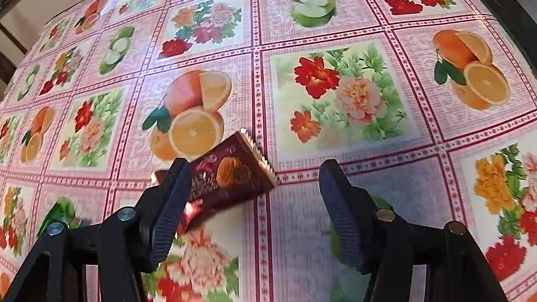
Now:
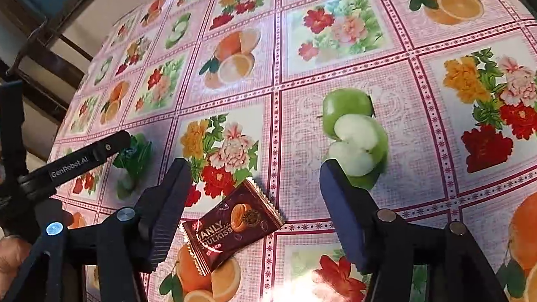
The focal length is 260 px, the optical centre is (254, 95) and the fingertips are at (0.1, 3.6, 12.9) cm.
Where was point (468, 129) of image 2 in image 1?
[492, 241]
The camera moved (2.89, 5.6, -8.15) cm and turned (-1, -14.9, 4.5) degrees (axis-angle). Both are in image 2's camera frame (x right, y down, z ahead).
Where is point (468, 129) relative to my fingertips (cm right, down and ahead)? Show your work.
In image 1: (492, 241)
Lens distortion: too large to triangulate
Depth by eye ≈ 12.8 cm
Right of the camera ≈ 14.3 cm
Down from the camera ≈ 2.2 cm
Offset = (right, down, depth) - fingertips = (14.3, 2.2, 12.8) - (0.1, 3.6, 12.9) = (14.2, -1.4, -0.1) cm
Would the fingertips close on that exact spot? no
